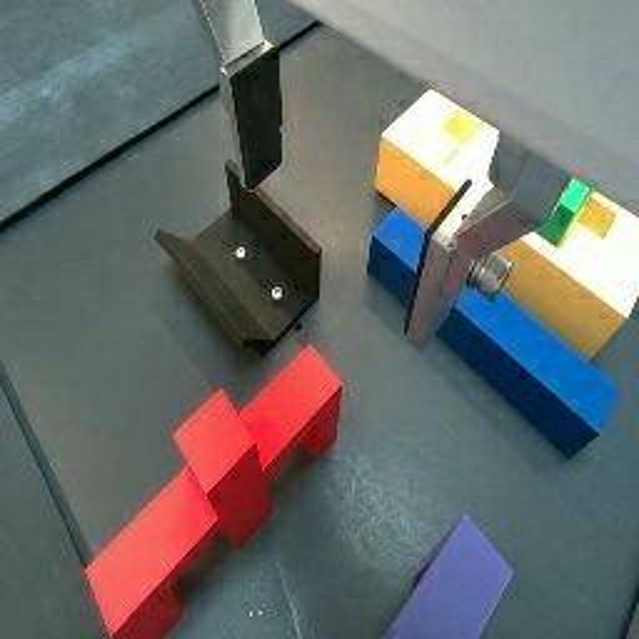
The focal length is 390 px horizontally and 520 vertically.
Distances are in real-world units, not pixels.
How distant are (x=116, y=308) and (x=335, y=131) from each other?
281 mm

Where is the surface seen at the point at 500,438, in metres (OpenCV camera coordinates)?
(0.145, 0.069, 0.298)

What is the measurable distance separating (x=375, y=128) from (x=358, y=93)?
2.20 inches

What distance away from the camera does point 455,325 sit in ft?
1.033

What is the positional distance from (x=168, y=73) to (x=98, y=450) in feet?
1.211

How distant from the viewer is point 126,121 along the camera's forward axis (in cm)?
45.1

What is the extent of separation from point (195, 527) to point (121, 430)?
12.7cm

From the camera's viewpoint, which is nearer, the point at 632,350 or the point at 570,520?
the point at 570,520

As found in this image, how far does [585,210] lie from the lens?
332mm

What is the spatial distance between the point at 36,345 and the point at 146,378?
0.334 ft

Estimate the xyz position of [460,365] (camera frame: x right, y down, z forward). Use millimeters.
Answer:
(124, 29, 325)

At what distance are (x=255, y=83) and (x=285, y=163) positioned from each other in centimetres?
28.2

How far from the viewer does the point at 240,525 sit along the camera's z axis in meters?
0.239

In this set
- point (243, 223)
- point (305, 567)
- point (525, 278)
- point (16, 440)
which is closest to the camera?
point (305, 567)

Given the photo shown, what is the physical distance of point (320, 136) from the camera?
45.3 cm

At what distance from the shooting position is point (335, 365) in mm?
324

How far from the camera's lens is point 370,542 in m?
0.266

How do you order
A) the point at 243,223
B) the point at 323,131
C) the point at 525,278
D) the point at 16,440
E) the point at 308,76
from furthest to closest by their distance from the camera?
the point at 308,76, the point at 323,131, the point at 243,223, the point at 525,278, the point at 16,440

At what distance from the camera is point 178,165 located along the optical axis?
0.428 m

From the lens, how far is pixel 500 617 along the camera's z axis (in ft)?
0.810

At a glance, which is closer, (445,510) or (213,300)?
(445,510)

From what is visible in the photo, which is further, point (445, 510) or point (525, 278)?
point (525, 278)

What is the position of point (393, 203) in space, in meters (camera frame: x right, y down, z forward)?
(0.084, -0.091, 0.407)
